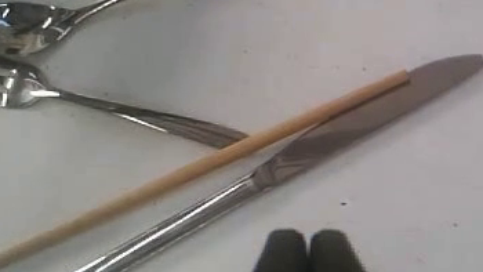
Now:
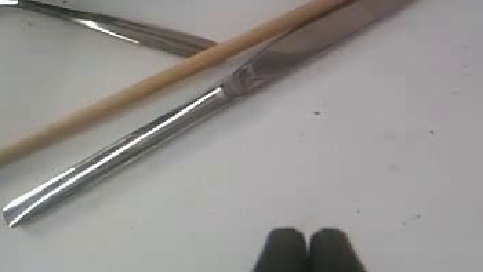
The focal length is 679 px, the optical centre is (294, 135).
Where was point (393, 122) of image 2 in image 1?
[418, 214]
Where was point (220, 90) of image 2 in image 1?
[250, 180]
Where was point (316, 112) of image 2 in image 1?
[343, 203]
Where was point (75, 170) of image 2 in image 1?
[108, 256]
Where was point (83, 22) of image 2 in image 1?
[123, 115]
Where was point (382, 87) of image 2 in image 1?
[407, 180]
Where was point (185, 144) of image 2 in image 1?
[216, 232]
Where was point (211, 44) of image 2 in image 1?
[244, 136]
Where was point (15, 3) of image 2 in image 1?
[59, 95]
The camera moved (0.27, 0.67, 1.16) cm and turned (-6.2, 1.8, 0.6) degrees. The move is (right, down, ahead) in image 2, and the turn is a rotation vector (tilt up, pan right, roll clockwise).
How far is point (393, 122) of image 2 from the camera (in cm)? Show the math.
Same point in image 1: (418, 214)
Lens distortion: small
Corrected for the turn = (418, 214) rotated by (6.2, -1.8, -0.6) degrees = (396, 139)
Shift in y = 139 - 122 = 17 px
Pixels from centre = 139 - 135 = 4 px
Depth = (focal length · move down - pixels from centre · move ahead) / shift = (679 · 0.67 - 4 · 1.16) / 17 = (454.93 - 4.64) / 17 = 450.29 / 17 = 26.5 cm
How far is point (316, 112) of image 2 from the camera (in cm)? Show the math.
Same point in image 1: (343, 203)
Lens distortion: small
Corrected for the turn = (343, 203) rotated by (6.2, -1.8, -0.6) degrees = (322, 129)
Shift in y = 129 - 112 = 17 px
Pixels from centre = 129 - 135 = -6 px
Depth = (focal length · move down - pixels from centre · move ahead) / shift = (679 · 0.67 - (-6) · 1.16) / 17 = (454.93 - (-6.96)) / 17 = 461.89 / 17 = 27.2 cm
